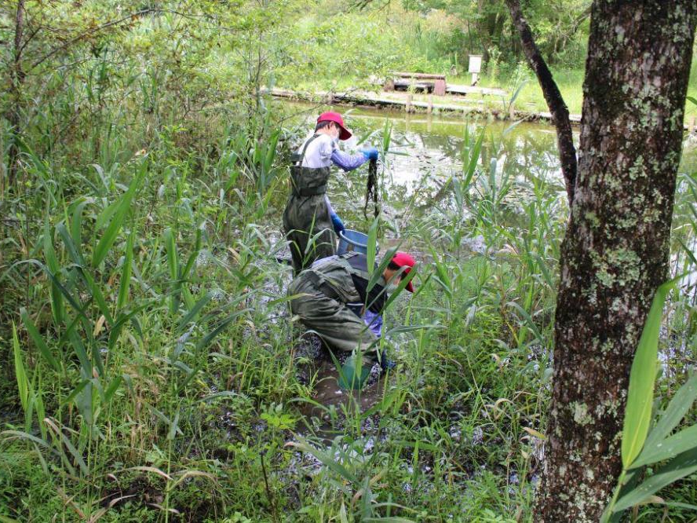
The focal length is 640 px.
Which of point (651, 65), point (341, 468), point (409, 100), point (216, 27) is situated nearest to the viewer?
point (651, 65)

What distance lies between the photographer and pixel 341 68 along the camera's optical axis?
745cm

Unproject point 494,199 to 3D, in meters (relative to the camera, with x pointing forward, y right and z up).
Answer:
(4.65, 1.05, 0.44)

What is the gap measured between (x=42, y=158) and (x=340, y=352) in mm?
2271

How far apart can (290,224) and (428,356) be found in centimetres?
194

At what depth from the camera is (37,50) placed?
13.8ft

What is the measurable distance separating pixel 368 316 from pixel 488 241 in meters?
1.03

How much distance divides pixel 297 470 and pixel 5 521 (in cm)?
115

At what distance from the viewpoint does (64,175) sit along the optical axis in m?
4.10

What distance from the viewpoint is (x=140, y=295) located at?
3285 mm

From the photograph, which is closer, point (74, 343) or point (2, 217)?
point (74, 343)

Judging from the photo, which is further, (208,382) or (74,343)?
(208,382)

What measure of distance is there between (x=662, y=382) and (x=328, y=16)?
6.36 metres

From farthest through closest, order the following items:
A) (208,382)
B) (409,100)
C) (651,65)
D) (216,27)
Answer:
(409,100)
(216,27)
(208,382)
(651,65)

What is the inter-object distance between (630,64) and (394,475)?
1.82 m

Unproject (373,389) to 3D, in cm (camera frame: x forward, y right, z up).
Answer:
(392, 15, -78)

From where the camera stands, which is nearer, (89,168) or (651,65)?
(651,65)

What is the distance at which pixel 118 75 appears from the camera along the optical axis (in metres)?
4.62

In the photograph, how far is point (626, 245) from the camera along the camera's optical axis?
5.52 feet

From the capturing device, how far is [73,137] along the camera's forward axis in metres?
4.64

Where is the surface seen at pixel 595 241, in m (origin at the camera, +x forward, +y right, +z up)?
(1.72, 0.66, 0.05)

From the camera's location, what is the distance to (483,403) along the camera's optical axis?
3260 millimetres

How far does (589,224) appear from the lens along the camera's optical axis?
1.73 metres
